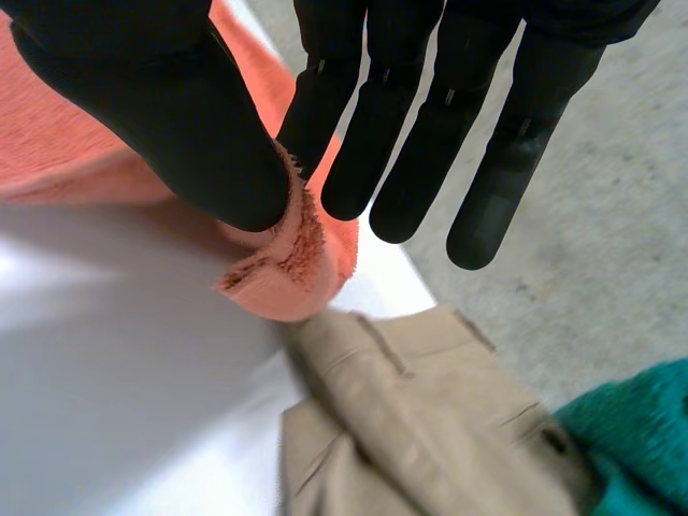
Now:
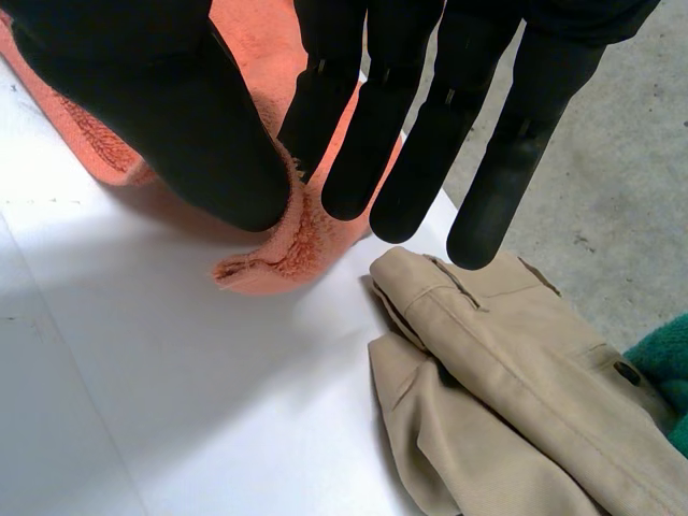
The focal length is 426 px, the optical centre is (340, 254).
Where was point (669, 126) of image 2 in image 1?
[601, 182]
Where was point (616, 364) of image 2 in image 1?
[543, 431]
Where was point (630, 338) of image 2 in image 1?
[567, 387]
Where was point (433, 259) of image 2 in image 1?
[360, 317]
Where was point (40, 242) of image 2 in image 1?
out of view
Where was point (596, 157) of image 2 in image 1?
[536, 208]
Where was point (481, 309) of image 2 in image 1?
[405, 374]
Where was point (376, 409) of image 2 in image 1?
[282, 492]
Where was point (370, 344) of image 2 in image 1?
[284, 413]
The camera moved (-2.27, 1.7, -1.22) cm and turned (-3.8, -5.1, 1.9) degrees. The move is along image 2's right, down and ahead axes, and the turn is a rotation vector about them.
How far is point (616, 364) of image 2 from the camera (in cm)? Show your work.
Match in image 1: (543, 431)
Lens distortion: small
Corrected for the turn = (543, 431) rotated by (3.8, 5.1, -1.9) degrees = (591, 399)
Parallax in y = 399 - 364 = 35 px
Pixels from centre = 399 - 254 = 145 px
Depth = (focal length * move down - pixels from centre * move ahead) / parallax = (426 * 1.7 - 145 * (-1.22)) / 35 = (724.2 - (-176.9)) / 35 = 901.1 / 35 = 25.7 cm
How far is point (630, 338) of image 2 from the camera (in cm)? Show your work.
Match in image 1: (567, 387)
Lens distortion: small
Corrected for the turn = (567, 387) rotated by (3.8, 5.1, -1.9) degrees = (618, 354)
Parallax in y = 354 - 338 = 16 px
Pixels from centre = 354 - 254 = 100 px
Depth = (focal length * move down - pixels from centre * move ahead) / parallax = (426 * 1.7 - 100 * (-1.22)) / 16 = (724.2 - (-122)) / 16 = 846.2 / 16 = 52.9 cm
